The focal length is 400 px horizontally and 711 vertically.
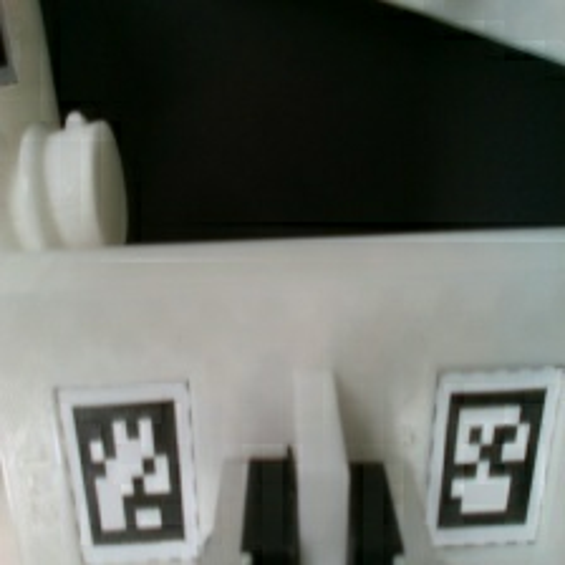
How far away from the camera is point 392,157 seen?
0.431 feet

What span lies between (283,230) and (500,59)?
0.247 feet

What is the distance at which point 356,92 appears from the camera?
0.127 metres

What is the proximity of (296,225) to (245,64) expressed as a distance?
3.4cm

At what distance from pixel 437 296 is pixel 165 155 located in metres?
0.092

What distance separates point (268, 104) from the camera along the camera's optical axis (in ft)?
0.417

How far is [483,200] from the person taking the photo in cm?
13.5

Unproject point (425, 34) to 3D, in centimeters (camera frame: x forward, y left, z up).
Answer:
(12.4, -4.3, 4.3)

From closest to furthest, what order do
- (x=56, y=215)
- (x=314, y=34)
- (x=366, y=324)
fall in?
1. (x=366, y=324)
2. (x=56, y=215)
3. (x=314, y=34)

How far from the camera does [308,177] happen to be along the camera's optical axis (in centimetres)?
13.2

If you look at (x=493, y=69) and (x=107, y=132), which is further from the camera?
(x=493, y=69)

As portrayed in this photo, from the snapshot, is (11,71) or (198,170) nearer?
(11,71)

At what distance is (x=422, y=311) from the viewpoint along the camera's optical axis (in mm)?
69

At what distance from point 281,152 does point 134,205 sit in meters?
0.049

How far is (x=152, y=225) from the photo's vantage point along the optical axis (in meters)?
0.134

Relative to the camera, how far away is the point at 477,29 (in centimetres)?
11.8

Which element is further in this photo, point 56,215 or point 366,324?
point 56,215

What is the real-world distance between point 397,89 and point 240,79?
0.050 m

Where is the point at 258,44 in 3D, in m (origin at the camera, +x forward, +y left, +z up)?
(0.123, 0.009, 0.041)

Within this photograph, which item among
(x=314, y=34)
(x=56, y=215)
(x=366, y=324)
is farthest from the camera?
(x=314, y=34)

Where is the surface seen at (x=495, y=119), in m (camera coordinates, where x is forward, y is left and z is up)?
(0.130, -0.068, 0.029)

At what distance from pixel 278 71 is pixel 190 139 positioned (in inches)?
1.22

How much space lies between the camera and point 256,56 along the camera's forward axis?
0.124m
